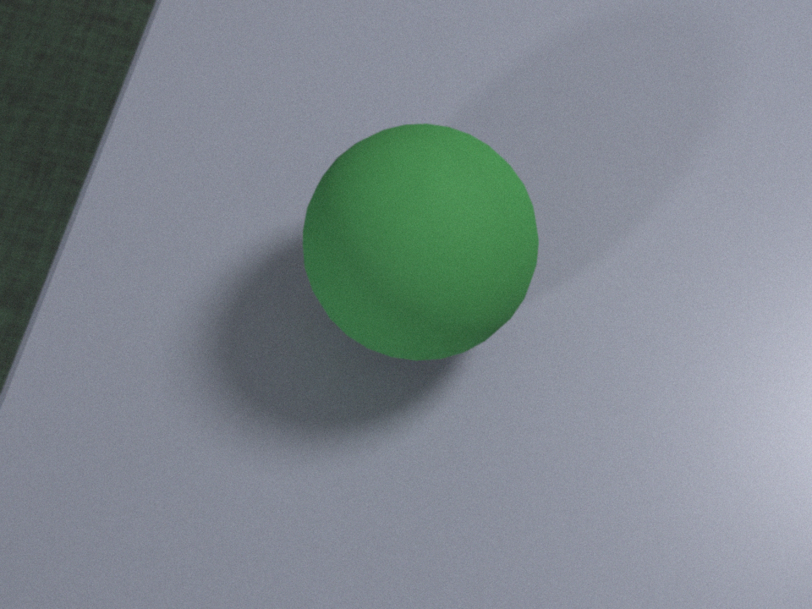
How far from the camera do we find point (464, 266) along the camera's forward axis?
1.076 ft

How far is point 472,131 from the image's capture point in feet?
1.319

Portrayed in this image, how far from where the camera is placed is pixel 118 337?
14.51 inches

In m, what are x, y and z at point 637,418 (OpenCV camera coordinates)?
(0.058, 0.029, 0.369)

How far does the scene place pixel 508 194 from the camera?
1.105 feet

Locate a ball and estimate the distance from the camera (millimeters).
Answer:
(420, 242), 325 millimeters

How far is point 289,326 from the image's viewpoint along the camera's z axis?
37.3 centimetres

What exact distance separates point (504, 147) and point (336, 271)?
0.086m

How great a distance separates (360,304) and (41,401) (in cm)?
8.6

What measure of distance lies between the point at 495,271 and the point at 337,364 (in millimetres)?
58

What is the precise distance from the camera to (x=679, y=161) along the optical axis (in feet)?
1.321

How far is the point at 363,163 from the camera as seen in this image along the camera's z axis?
0.336 meters

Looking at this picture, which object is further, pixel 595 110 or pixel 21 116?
pixel 21 116

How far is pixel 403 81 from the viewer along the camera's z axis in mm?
407

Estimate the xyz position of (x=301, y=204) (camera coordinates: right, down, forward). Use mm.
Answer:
(-28, -27, 389)

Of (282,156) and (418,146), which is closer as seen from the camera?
(418,146)

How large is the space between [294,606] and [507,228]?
0.101m
